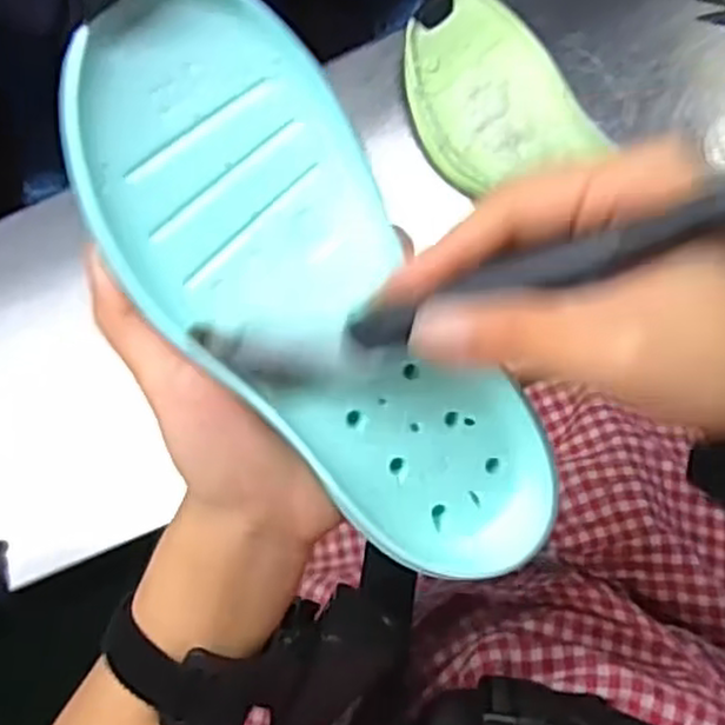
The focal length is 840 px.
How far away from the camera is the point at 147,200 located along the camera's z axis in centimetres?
25.9

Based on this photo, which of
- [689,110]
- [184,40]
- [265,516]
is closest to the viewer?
[184,40]

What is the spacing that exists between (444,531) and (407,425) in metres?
0.039

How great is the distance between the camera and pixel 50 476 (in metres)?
0.595

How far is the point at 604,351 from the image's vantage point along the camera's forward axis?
200 millimetres

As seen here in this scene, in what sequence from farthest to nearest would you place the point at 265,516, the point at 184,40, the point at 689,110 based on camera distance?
the point at 689,110 → the point at 265,516 → the point at 184,40

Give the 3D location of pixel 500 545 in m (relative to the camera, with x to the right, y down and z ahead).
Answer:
(0.045, 0.059, 0.272)

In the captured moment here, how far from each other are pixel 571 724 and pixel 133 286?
251 millimetres

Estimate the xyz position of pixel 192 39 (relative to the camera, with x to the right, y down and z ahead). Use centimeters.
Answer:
(-5.0, -9.5, 25.1)

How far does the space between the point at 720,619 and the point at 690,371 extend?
11.78 inches

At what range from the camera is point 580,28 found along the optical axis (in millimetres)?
544

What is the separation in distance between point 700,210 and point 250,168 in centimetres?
13.8

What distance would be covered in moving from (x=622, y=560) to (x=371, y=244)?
27.1 cm

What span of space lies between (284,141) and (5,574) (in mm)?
418

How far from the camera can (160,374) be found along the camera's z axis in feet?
0.867

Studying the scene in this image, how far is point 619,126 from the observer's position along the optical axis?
53.6cm

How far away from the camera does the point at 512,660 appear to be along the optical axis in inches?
15.50

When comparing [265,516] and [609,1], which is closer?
[265,516]

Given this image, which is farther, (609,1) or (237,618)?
(609,1)

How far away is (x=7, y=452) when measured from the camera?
585mm

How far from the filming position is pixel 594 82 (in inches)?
21.26

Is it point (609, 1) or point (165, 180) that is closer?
point (165, 180)

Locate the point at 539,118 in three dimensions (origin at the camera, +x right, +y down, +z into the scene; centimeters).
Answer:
(10.8, -14.9, 52.0)
